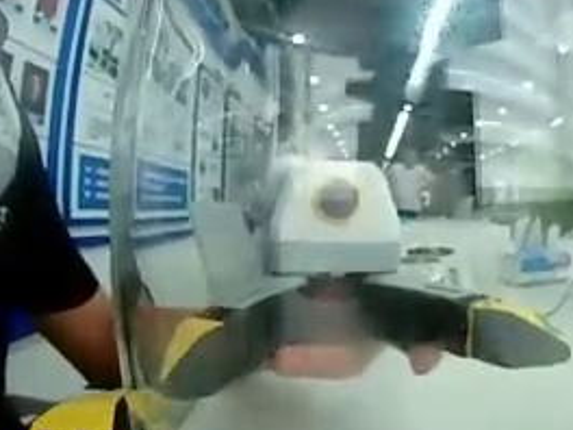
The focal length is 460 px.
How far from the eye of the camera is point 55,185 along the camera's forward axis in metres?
1.812

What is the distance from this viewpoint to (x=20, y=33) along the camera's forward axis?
1.476m

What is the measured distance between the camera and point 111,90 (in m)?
2.241

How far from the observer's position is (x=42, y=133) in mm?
1702

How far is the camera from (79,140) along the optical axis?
197.8cm
